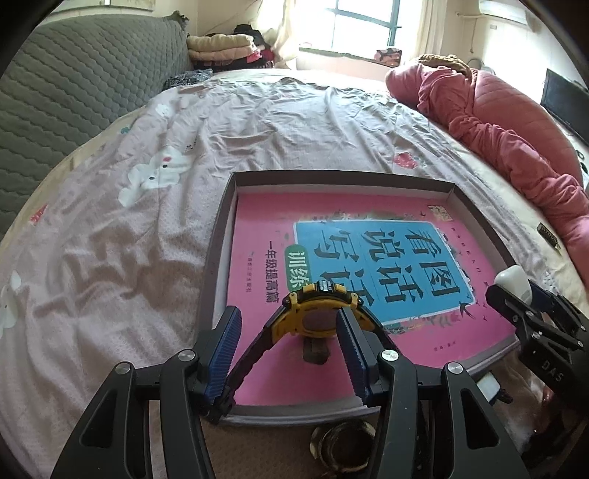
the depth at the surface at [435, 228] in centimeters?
23.0 centimetres

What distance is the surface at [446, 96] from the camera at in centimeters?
54.6 centimetres

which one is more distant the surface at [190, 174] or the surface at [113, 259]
the surface at [190, 174]

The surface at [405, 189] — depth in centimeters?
25.9 centimetres

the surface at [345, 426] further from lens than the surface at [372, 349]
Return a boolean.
true

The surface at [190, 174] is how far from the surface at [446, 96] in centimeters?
90.7 centimetres

